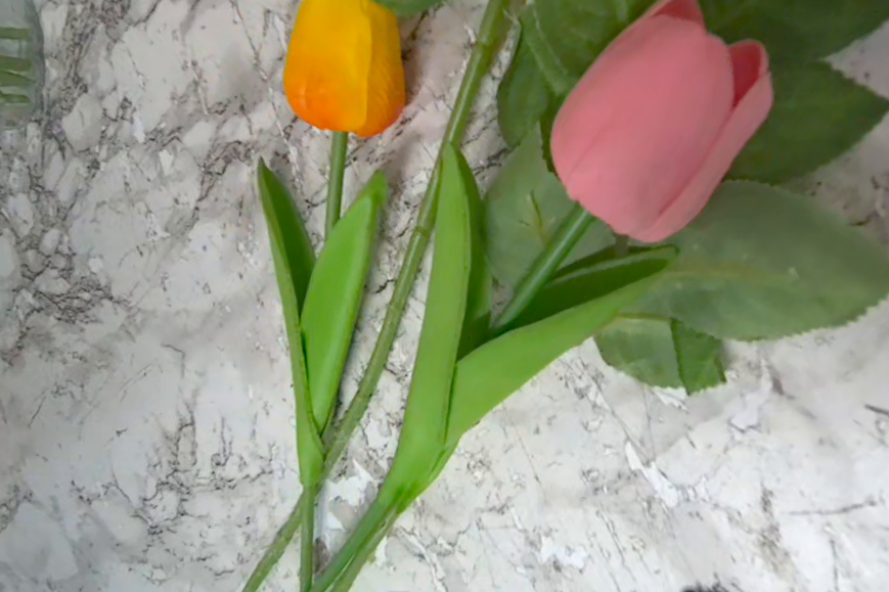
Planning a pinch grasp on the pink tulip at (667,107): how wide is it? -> 33 mm.
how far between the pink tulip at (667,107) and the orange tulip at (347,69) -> 102 mm.
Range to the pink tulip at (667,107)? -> 130 mm.
